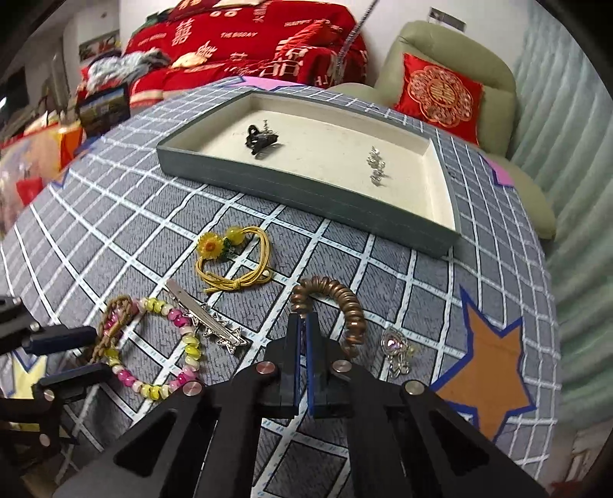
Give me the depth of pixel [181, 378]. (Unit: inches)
4.3
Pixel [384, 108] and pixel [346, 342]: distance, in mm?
513
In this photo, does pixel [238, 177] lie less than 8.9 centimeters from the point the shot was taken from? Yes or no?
No
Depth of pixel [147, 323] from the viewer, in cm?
12.6
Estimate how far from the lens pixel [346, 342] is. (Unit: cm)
12.9
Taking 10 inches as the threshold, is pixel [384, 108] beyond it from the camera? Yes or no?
Yes
